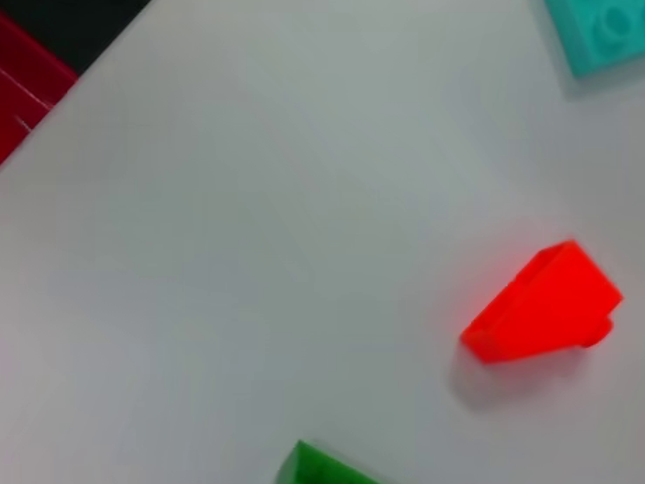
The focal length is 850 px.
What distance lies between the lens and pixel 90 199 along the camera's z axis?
0.612 feet

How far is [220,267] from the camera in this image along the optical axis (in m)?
0.190

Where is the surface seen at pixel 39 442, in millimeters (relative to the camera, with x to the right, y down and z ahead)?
(-57, 41, 175)

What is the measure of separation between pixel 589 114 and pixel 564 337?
63mm

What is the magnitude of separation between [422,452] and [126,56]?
0.367 feet

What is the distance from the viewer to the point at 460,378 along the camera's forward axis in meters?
0.199

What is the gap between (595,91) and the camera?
0.222 meters

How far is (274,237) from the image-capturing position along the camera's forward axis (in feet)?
0.639

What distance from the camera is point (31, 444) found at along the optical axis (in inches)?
6.86

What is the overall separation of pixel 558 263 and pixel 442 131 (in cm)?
4.3

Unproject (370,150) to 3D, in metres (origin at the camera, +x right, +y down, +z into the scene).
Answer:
(0.012, -0.022, 0.204)

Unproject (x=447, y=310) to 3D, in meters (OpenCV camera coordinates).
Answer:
(0.030, 0.016, 0.201)

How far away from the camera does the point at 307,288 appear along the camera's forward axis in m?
0.194

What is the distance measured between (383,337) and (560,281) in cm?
4.3

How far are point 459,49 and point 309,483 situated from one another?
11.2 cm

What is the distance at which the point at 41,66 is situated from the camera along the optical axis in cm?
66.5

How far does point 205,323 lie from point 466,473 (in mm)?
69

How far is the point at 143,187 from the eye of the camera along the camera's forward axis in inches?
7.46
